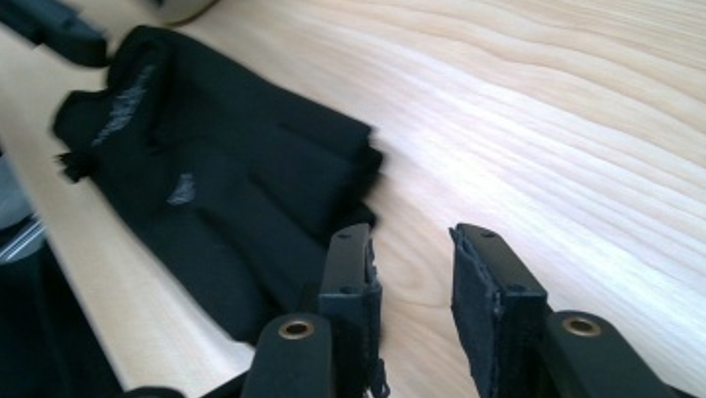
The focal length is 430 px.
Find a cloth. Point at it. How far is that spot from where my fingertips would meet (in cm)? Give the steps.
Where the fingertips would meet: at (409, 254), depth ~ 11.2 cm
Cloth: at (230, 167), depth ~ 18.8 cm
Forward = object depth - fingertip depth = 18.8 - 11.2 = 7.6 cm
Right of the fingertips ~ -7.3 cm
Down from the fingertips ~ -3.4 cm
Total distance = sqrt(forward**2 + right**2 + down**2) = sqrt(7.6**2 + (-7.3)**2 + (-3.4)**2) = 11.1 cm
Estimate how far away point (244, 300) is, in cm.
15.6
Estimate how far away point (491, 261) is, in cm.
8.4
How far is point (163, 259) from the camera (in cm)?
18.0
